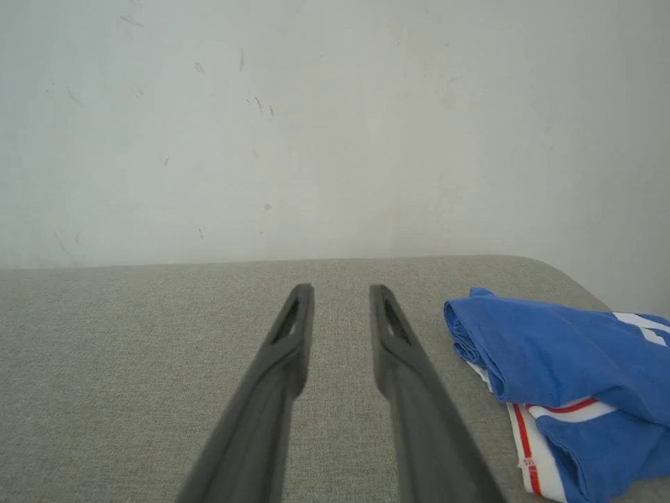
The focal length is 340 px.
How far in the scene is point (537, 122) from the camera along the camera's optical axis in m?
0.537

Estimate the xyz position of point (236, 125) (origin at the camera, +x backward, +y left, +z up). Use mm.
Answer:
(-554, 153, 195)

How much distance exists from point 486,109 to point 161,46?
0.485 meters

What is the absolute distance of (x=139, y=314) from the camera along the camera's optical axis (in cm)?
35.7

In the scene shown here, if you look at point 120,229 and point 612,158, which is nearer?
point 612,158

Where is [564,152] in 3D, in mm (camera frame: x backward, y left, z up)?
(-553, -371, 160)

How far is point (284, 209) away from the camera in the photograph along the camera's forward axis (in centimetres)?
60.6

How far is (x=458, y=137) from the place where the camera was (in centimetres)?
55.1

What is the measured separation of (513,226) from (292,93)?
17.00 inches

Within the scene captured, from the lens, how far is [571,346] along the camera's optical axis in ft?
0.810

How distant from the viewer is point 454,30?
49.5 cm

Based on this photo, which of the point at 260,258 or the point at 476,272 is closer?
the point at 476,272

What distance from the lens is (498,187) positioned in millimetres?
579

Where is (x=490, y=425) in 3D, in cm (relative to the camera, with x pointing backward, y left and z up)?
(-22.8, -11.0, -12.1)

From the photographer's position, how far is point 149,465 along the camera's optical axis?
0.674ft

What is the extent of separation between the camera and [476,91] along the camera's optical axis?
20.63 inches

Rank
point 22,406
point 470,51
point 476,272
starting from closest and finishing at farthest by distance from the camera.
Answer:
point 22,406, point 476,272, point 470,51

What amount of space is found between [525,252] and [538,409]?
0.463m

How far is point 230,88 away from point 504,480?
572mm

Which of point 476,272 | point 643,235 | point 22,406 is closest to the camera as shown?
point 22,406

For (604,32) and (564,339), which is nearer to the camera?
(564,339)

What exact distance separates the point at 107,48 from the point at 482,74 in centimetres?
54.6

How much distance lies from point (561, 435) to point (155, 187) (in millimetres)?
638
